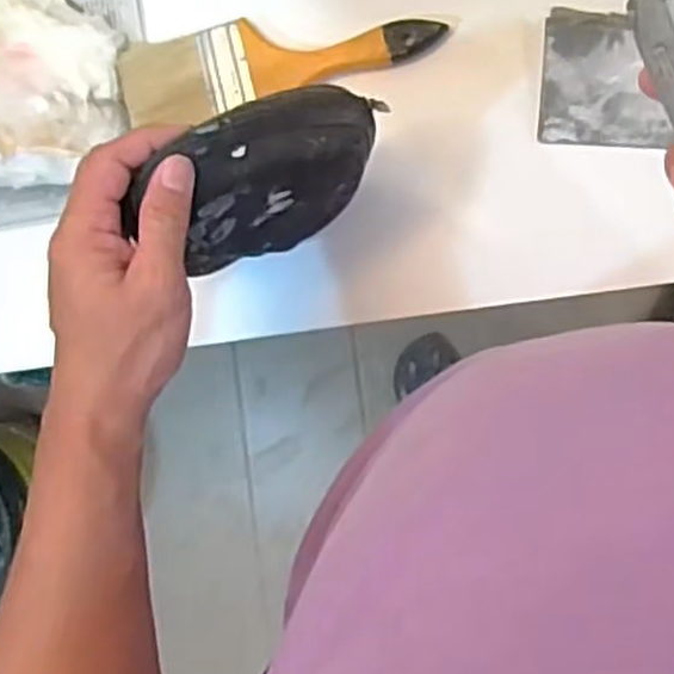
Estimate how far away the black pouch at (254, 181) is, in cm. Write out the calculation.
Edges: (121, 200), (386, 112)
Real size across the view ≈ 16.2 cm
Apparent size = √((386 − 121)² + (200 − 112)²) = 279 px
Focal length ≈ 870 px
Depth = focal length × real size ÷ apparent size = 870 × 16.2 ÷ 279 = 50.5 cm
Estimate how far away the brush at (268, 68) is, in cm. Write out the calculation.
Edges: (122, 100), (447, 24)
Real size across the view ≈ 23.4 cm
Apparent size = √((447 − 122)² + (100 − 24)²) = 334 px
Depth = focal length × real size ÷ apparent size = 870 × 23.4 ÷ 334 = 61.0 cm
